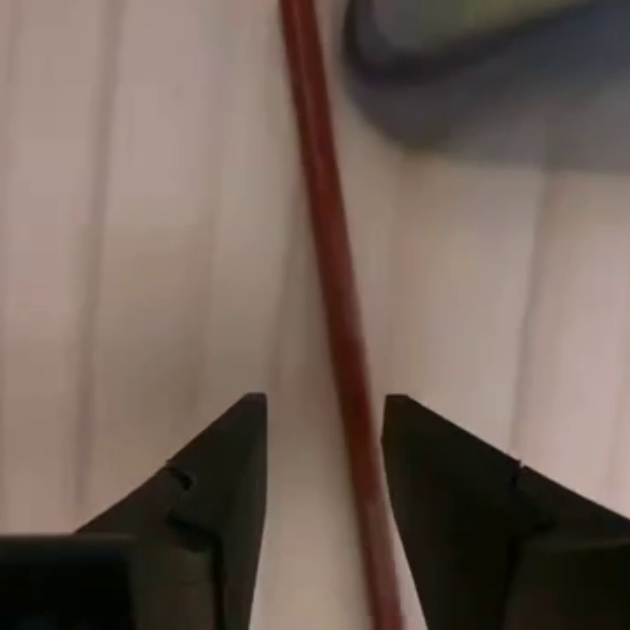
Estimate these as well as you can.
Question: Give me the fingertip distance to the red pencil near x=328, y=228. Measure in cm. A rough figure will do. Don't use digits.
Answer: Four centimetres

